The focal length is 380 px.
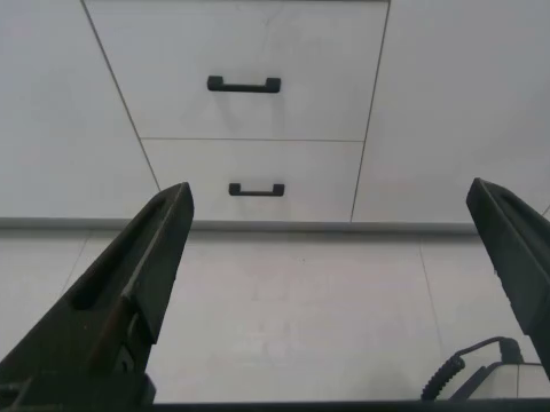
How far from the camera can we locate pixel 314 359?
0.65 m

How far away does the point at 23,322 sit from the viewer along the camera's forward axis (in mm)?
708

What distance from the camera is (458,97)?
508 mm

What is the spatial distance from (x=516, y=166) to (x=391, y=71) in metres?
0.30

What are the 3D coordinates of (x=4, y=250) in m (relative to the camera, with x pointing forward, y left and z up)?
(0.802, 0.551, -0.091)

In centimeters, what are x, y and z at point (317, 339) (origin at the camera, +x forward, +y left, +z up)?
(67.0, -7.8, -24.2)

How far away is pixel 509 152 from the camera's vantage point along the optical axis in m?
0.58

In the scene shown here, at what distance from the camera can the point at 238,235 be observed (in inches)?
31.93

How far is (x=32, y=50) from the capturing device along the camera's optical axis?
1.686 feet

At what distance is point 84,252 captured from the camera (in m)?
0.79

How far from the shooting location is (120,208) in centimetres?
74.4

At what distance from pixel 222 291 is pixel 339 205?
279 millimetres

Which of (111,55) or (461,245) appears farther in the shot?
(461,245)

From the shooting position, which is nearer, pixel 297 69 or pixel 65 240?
pixel 297 69

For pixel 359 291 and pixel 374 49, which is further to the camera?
pixel 359 291

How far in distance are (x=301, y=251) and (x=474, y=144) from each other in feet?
1.27

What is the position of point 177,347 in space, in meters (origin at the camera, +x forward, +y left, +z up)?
(0.673, 0.172, -0.251)

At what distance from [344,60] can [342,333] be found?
1.530ft

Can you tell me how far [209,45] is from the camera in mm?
485

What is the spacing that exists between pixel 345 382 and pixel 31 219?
0.71 m

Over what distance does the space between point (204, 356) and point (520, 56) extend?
66.7 centimetres
